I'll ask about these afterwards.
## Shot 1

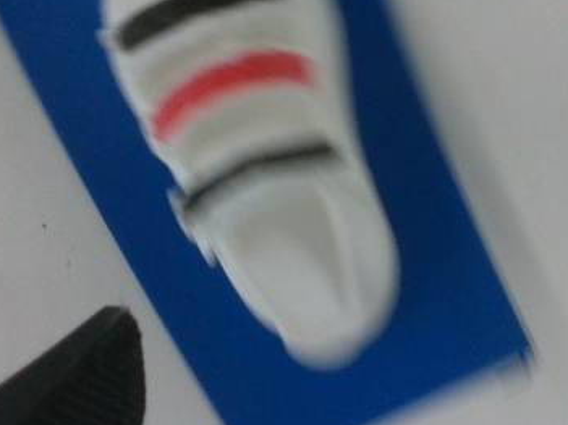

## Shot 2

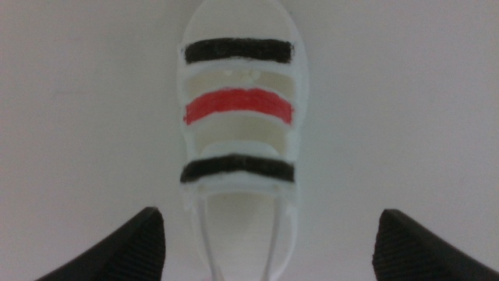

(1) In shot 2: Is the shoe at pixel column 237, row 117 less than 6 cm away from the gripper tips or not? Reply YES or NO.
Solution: YES.
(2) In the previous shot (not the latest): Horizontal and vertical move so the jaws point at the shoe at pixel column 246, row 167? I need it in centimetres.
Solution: 2.8 to the left, 0.5 up
